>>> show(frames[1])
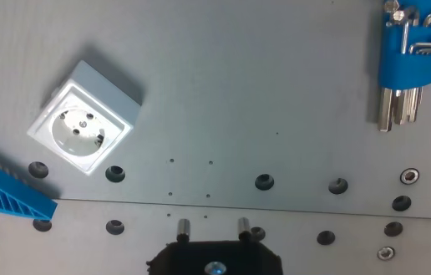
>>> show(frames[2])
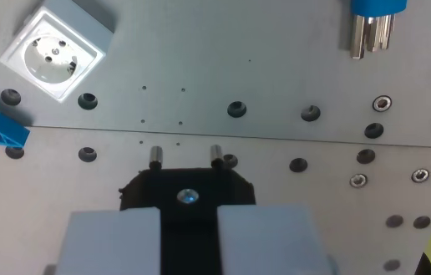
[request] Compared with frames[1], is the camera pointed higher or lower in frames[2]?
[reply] Lower.
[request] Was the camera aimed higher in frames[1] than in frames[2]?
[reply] Yes.
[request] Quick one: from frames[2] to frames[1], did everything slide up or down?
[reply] Down.
